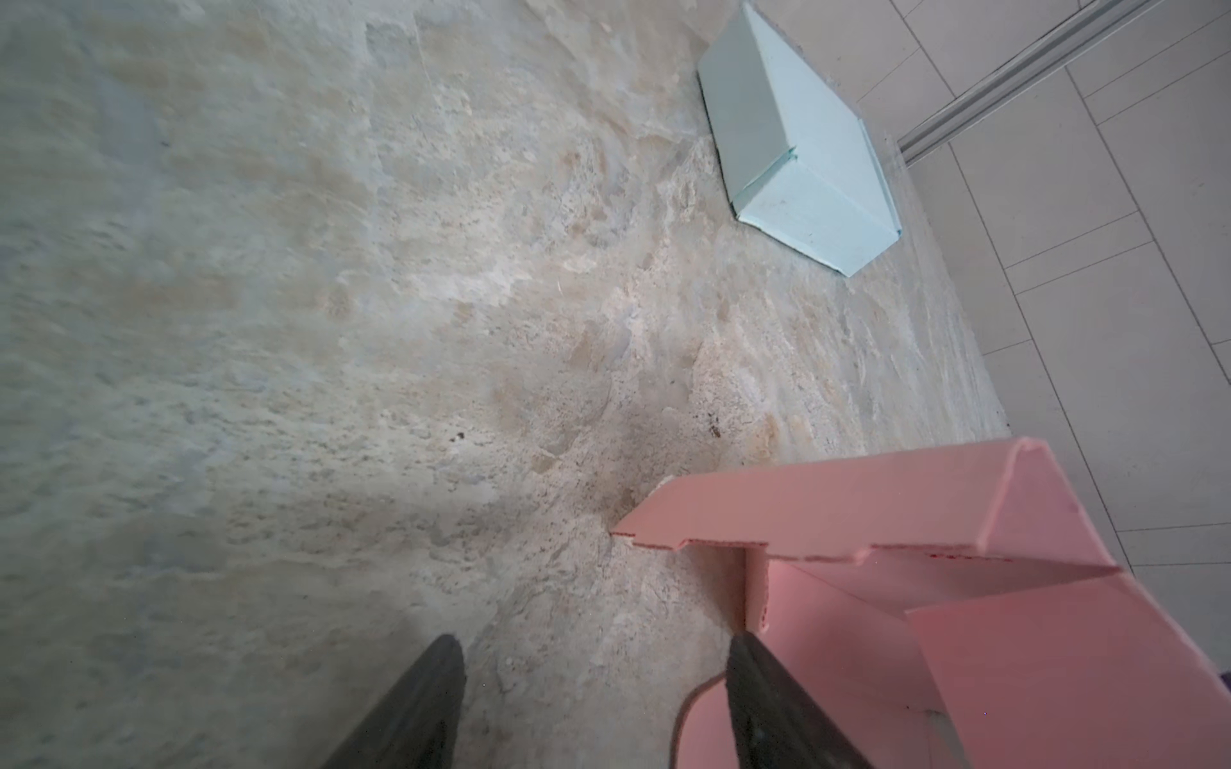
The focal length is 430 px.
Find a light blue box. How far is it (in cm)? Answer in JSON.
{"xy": [797, 156], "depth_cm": 23.2}
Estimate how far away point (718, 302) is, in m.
0.22
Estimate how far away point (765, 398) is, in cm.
22.2
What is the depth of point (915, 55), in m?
0.54
